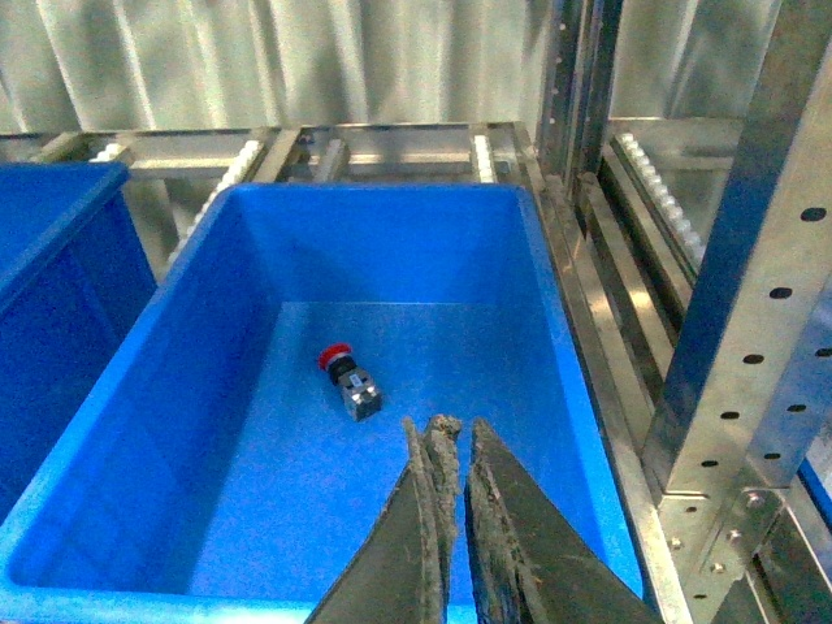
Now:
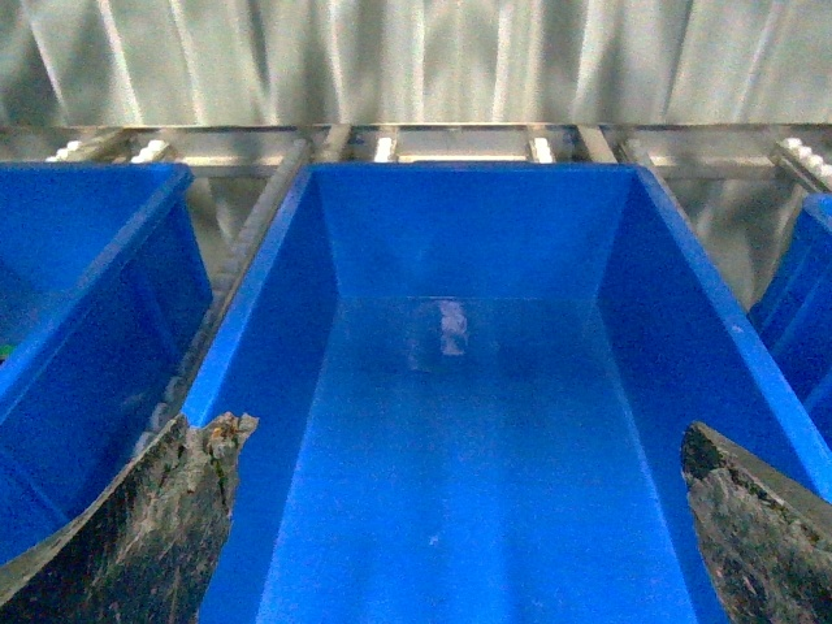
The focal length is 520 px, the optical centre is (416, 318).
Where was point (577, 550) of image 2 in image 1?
hidden
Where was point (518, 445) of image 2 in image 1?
hidden
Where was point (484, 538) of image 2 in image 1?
hidden
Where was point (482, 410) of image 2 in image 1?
hidden
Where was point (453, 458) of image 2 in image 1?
hidden
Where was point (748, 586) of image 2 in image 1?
on the gripper
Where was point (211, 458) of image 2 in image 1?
on the gripper
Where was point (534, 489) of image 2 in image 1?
hidden
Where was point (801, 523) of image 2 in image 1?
on the gripper
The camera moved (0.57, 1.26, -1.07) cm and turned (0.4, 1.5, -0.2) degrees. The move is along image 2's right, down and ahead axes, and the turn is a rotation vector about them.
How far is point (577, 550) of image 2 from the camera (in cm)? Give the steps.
Match in image 1: hidden, so can't triangulate
Depth by eye ~ 40.8 cm
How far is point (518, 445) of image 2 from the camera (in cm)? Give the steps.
Match in image 1: hidden, so can't triangulate
Depth by eye ~ 49.2 cm
